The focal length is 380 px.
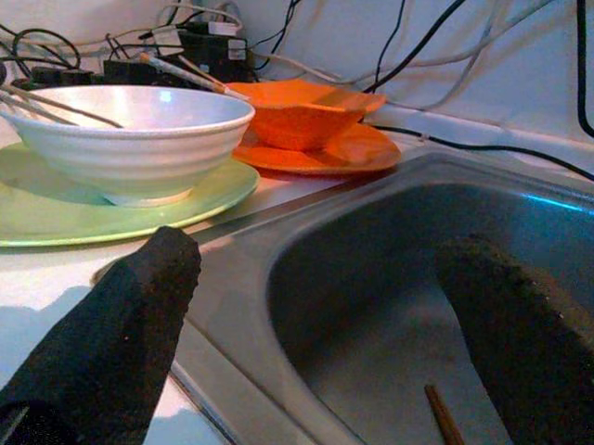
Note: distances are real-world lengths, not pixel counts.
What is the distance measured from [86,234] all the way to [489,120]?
45.8cm

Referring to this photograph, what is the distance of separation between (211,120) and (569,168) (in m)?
0.382

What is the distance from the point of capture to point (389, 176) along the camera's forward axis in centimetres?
37.6

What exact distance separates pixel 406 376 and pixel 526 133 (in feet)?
1.024

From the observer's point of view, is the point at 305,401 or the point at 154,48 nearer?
the point at 305,401

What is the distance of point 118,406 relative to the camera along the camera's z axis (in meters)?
0.061

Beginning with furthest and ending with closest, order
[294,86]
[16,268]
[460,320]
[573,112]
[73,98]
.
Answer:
[294,86], [573,112], [73,98], [16,268], [460,320]

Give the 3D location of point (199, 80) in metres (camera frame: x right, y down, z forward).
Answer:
(-0.099, -0.139, 0.372)

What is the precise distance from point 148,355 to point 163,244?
0.027 metres

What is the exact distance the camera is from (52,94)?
0.275 meters

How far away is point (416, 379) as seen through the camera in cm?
36.2

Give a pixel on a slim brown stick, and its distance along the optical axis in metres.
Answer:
[445, 418], 0.327 metres

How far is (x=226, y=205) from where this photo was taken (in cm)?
24.5

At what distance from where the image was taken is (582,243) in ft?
1.144

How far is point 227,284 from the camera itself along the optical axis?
0.640 ft

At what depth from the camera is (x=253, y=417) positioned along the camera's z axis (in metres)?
0.128

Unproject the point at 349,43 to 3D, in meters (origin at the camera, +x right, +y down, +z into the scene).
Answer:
(0.077, -0.262, 0.552)

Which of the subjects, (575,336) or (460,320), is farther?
(460,320)
